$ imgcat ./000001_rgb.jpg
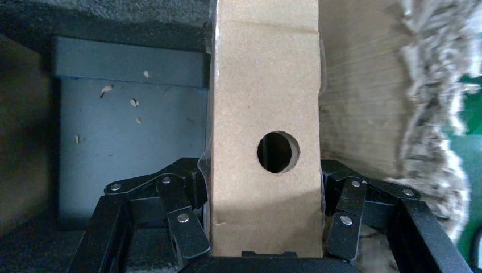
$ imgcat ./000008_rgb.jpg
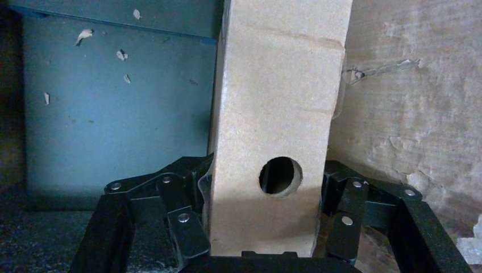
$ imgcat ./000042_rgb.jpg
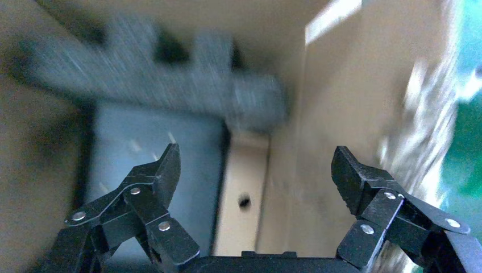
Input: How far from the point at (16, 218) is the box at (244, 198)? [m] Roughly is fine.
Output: The straight-line distance between the box at (244, 198) and the point at (16, 218) is 0.24 m.
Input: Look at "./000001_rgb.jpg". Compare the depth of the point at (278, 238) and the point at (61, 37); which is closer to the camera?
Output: Of the point at (278, 238) and the point at (61, 37), the lower depth value goes to the point at (278, 238).
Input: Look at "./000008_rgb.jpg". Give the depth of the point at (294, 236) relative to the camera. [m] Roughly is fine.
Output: Along the camera's viewing axis, the point at (294, 236) is 0.12 m out.
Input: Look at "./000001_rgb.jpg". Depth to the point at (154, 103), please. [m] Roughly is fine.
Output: The point at (154, 103) has a depth from the camera of 0.29 m.
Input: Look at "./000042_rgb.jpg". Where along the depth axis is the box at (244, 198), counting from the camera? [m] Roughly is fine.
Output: The depth at the box at (244, 198) is 0.34 m.
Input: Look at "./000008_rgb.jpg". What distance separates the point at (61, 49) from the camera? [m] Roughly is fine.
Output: The photo places the point at (61, 49) at a depth of 0.21 m.
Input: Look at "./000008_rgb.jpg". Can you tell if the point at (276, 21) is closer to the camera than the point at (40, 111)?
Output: Yes
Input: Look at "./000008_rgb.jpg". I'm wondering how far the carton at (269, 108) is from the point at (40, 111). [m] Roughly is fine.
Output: The direct distance between the point at (40, 111) and the carton at (269, 108) works out to 0.22 m.
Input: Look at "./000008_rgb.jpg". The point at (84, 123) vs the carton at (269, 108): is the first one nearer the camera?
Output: No
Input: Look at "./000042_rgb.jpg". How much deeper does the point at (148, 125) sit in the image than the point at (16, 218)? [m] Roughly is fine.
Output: From the viewpoint, the point at (148, 125) is farther than the point at (16, 218) by approximately 0.07 m.
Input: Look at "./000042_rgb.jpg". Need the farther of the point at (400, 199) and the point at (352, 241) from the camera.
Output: Seen from the camera, of the point at (400, 199) and the point at (352, 241) the further one is the point at (400, 199).
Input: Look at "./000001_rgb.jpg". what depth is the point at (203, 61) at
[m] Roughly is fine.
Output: The distance between the camera and the point at (203, 61) comes out to 0.28 m.
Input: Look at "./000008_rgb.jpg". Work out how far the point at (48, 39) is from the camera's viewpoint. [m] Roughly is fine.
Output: The depth at the point at (48, 39) is 0.20 m.
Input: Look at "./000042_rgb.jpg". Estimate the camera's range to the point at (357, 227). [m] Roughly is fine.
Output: The depth of the point at (357, 227) is 0.08 m.
